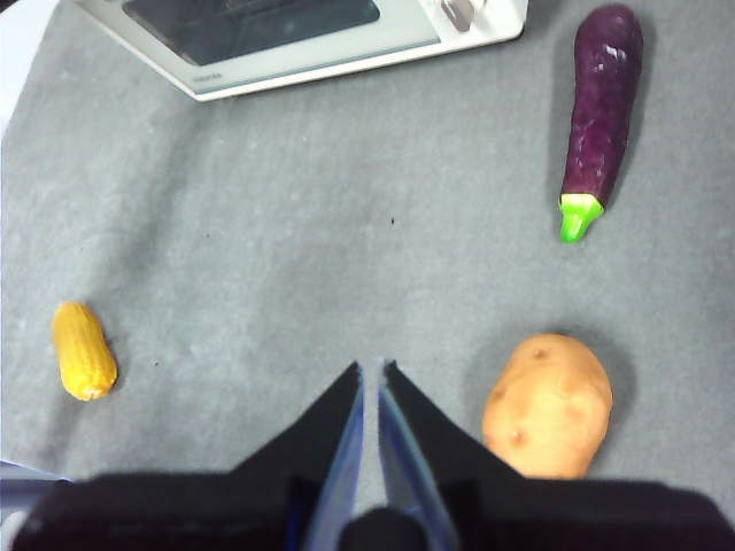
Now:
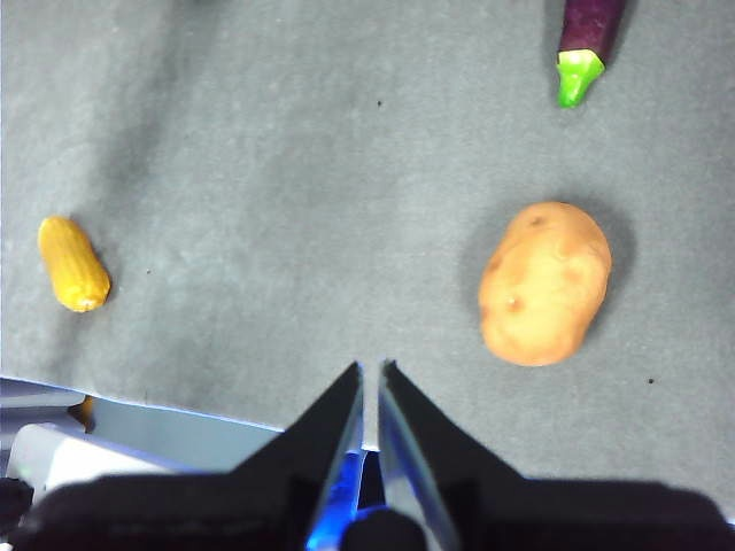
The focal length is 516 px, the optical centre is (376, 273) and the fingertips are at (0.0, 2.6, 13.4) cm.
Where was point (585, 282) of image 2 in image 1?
[586, 421]
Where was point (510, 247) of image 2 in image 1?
[514, 378]
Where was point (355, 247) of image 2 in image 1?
[362, 356]
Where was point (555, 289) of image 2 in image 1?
[557, 426]
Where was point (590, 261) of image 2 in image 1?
[592, 399]
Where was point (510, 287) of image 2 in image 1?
[513, 420]
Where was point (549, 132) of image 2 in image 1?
[552, 263]
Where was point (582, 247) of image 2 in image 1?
[584, 385]
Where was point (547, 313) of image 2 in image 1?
[549, 450]
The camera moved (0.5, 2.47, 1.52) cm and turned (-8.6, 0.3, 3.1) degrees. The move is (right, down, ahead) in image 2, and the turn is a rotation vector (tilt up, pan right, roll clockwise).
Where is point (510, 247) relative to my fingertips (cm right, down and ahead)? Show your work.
Match in image 1: (514, 378)
Lens distortion: small
Corrected for the turn = (514, 378) rotated by (8.6, -0.3, -3.1) degrees = (512, 292)
Shift in y = 292 - 247 = 45 px
Pixels from centre = 292 - 273 = 19 px
Depth = (focal length * move down - pixels from centre * move ahead) / shift = (516 * 2.47 - 19 * 1.52) / 45 = (1274.52 - 28.88) / 45 = 1245.64 / 45 = 27.7 cm
Right of the camera = (x - centre x) * depth / focal length = (510 - 376) * 27.7 / 516 = 7.2 cm
Down from the camera = (y - centre y) * depth / focal length = (247 - 273) * 27.7 / 516 = -1.4 cm
From the fingertips = (right, down, depth) - fingertips = (7.2, -1.4, 27.7) - (0.0, 2.6, 13.4) = (7.2, -4.0, 14.3) cm
Between the fingers? no
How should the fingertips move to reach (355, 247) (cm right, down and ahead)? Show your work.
Match in image 1: (362, 356)
Lens distortion: small
Corrected for the turn = (362, 356) rotated by (8.6, -0.3, -3.1) degrees = (362, 279)
Shift in y = 279 - 247 = 32 px
Pixels from centre = 279 - 273 = 6 px
Depth = (focal length * move down - pixels from centre * move ahead) / shift = (516 * 2.47 - 6 * 1.52) / 32 = (1274.52 - 9.12) / 32 = 1265.4 / 32 = 39.5 cm
Right of the camera = (x - centre x) * depth / focal length = (355 - 376) * 39.5 / 516 = -1.6 cm
Down from the camera = (y - centre y) * depth / focal length = (247 - 273) * 39.5 / 516 = -2.0 cm
From the fingertips = (right, down, depth) - fingertips = (-1.6, -2.0, 39.5) - (0.0, 2.6, 13.4) = (-1.6, -4.6, 26.1) cm
Between the fingers? no
